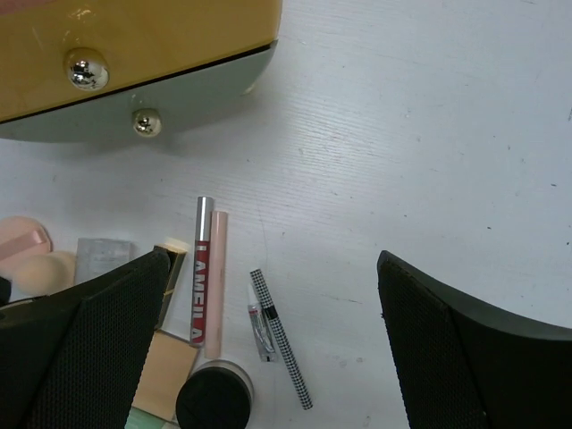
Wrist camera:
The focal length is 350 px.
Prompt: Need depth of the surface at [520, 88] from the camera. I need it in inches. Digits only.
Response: 12.5

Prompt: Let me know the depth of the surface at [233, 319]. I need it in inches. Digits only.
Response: 12.4

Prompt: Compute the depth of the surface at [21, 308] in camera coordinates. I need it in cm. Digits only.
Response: 8.6

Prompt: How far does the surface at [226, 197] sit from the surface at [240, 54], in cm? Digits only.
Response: 13.0

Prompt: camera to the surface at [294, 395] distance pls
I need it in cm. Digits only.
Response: 30.9

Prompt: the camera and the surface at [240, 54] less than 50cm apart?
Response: yes

